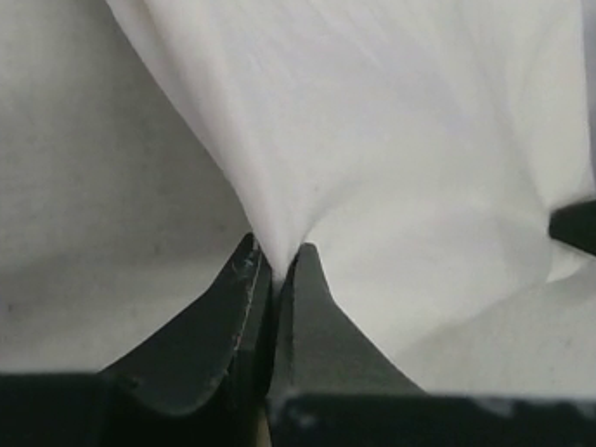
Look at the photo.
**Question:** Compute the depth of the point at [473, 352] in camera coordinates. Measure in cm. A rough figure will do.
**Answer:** 32

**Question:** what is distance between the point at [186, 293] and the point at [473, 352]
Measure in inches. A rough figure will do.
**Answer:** 6

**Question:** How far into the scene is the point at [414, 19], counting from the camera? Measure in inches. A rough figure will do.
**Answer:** 10

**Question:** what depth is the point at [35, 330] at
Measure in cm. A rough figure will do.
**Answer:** 19

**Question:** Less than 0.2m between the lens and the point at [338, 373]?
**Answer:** Yes

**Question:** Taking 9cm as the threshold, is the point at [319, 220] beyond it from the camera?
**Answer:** Yes

